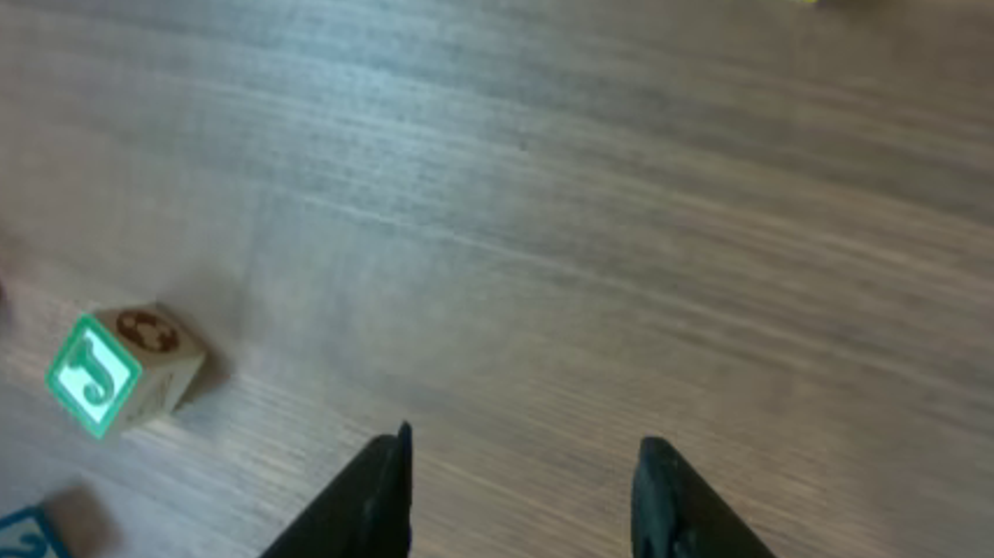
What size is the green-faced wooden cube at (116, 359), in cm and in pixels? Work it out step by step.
Actual size ≈ 4.1 cm
Edge pixels: (78, 321), (167, 410)
Size in the image = √((167 - 78)² + (410 - 321)²) = 126 px
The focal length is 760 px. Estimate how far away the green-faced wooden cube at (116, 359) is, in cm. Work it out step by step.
Depth = focal length · actual size / size in the image = 760 · 4.1 / 126 = 24.7 cm
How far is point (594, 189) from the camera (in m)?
0.222
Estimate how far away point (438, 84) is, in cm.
23.7
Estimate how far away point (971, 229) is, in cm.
19.4
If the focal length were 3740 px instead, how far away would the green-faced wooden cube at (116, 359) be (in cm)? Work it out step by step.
Depth = focal length · actual size / size in the image = 3740 · 4.1 / 126 = 121.7 cm
